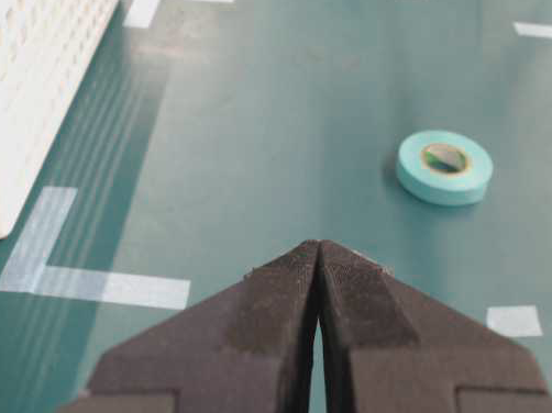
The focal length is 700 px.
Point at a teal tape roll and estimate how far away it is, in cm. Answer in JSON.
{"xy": [444, 167], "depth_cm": 42.2}
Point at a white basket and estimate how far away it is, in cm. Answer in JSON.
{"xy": [29, 31], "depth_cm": 33.6}
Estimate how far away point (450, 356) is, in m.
0.08
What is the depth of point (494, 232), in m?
0.39
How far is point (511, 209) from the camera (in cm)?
40.7
